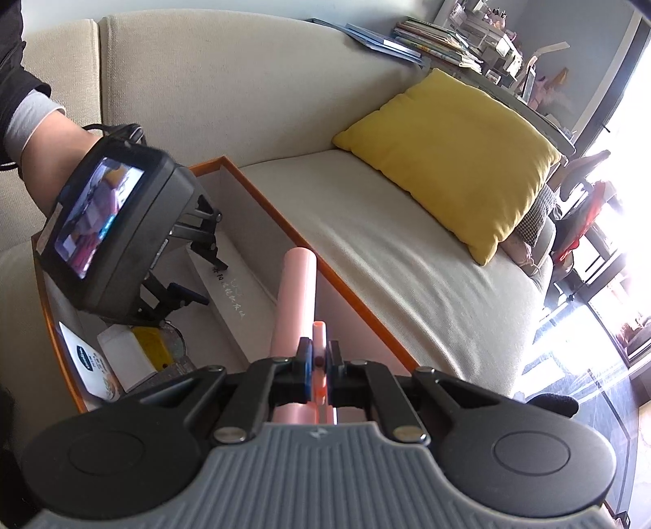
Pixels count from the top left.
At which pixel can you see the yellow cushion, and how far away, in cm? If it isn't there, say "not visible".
(447,154), 60 cm
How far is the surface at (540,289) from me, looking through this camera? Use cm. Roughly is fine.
Roughly 70 cm
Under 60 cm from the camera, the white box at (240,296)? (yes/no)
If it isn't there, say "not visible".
Yes
